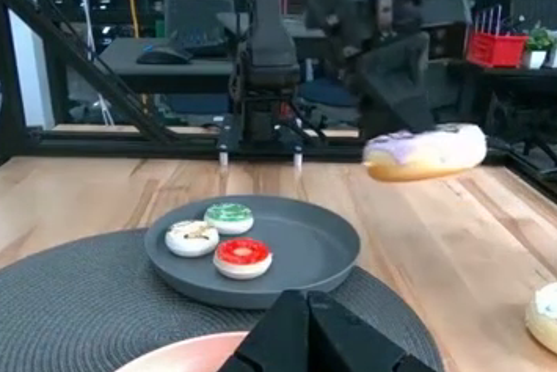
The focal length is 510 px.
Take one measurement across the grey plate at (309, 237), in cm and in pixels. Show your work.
Actual size ≈ 18.8 cm
Edge pixels: (146, 251), (358, 251)
Size in pixels = 358 - 146 = 212 px
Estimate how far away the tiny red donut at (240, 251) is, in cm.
44.1
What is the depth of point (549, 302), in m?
0.377
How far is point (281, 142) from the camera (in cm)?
74.1
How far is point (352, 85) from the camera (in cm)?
39.8
